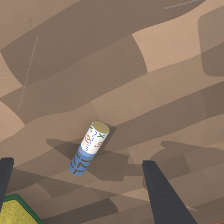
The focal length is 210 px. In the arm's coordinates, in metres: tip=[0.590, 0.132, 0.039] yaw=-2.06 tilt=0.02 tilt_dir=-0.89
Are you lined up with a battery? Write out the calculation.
Battery: at (89, 147)
Spot straight below the gripper: (79, 130)
Offset right in the picture ≈ 0.008 m
Offset up in the picture ≈ -0.005 m
Picture right, in the arm's axes = (cos(yaw), sin(yaw)) = (cos(-2.06), sin(-2.06)) = (-0.470, -0.883)
Picture up, in the arm's axes = (-sin(yaw), cos(yaw)) = (0.883, -0.470)
Move = offset right × picture right + offset up × picture up = 0.008 × (-0.470, -0.883) + (-0.005) × (0.883, -0.470) = (-0.008, -0.005) m
New position = tip + move = (0.590, 0.132) + (-0.008, -0.005) = (0.582, 0.127) m
Distance to move = √((-0.008)² + (-0.005)²) = 0.009 m
Lined up (within 0.02 m)? 0.009 < 0.02, so yes
